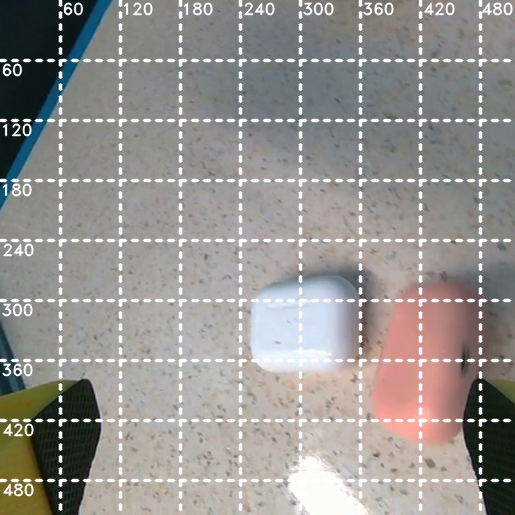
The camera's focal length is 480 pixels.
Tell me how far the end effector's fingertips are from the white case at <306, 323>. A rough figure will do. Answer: Around 125 mm, I'd say.
